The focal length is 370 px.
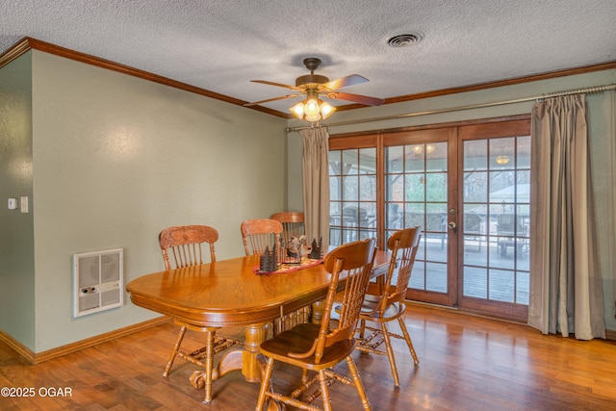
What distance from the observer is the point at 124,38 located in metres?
2.71

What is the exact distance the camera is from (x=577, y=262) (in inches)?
127

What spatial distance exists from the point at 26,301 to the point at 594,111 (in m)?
5.02

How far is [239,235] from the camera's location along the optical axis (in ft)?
14.7

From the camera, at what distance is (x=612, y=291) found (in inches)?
126

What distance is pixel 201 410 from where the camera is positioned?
84.0 inches

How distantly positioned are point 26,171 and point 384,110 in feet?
11.7

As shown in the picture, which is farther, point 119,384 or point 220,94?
point 220,94

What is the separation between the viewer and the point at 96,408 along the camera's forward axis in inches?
85.3

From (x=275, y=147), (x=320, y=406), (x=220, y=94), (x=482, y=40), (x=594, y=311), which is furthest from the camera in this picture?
(x=275, y=147)

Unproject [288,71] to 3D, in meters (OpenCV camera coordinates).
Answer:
(-0.18, -1.23, 3.38)

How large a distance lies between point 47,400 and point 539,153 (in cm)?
430

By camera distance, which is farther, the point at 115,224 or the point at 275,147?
the point at 275,147

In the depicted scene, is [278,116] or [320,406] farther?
[278,116]

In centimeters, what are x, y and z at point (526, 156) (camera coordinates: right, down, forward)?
(215, -48, 364)

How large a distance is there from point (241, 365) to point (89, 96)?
248 centimetres

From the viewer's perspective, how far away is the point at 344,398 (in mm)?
2236

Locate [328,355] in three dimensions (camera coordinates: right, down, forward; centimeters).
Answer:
(10, 74, 181)

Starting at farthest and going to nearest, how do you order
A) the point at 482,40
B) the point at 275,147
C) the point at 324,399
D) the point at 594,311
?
the point at 275,147 > the point at 594,311 > the point at 482,40 > the point at 324,399

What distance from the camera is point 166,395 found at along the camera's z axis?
2301 mm

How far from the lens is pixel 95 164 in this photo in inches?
122

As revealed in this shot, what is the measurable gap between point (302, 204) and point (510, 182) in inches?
99.7

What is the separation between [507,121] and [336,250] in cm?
298
